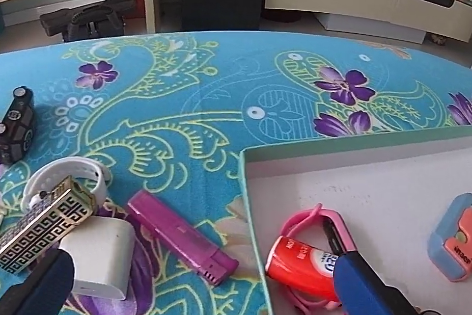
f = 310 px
If someone looks at a mirrored copy of this photo, which side, left or right, should they search for the black toy car?
Answer: Right.
To keep a tool well away from the red tube, on which side of the black toy car should it wait, right or left in the image?
Answer: Left.
If this photo were flipped top-to-bottom, which side of the red tube would the patterned lighter @ 43,229 be on: right or left?
Answer: Left.
In the picture, is moving to the white charger from the centre a move away from or towards the left edge?
Answer: Towards.
In photo terms, if a rope tied to the white charger is pulled rightwards, does the white charger move away from the centre or toward the centre?
Answer: Toward the centre.
If you counted objects on each side of the photo's vertical midline, which side's count, left or right, would leave out the patterned lighter @ 43,229?
Answer: Right.
